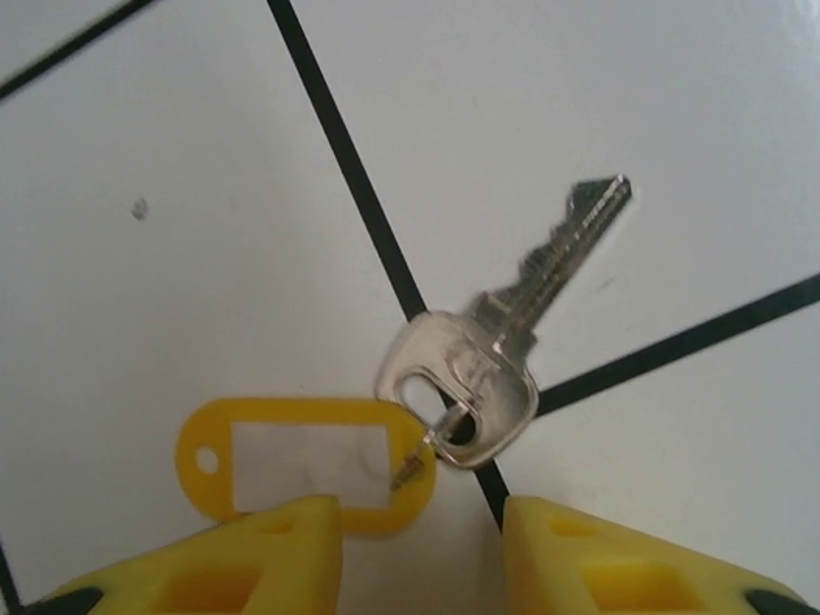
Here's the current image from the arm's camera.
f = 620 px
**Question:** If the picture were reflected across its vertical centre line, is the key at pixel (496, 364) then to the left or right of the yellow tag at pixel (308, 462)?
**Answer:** left

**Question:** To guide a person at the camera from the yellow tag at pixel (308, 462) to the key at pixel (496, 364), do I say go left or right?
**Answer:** right

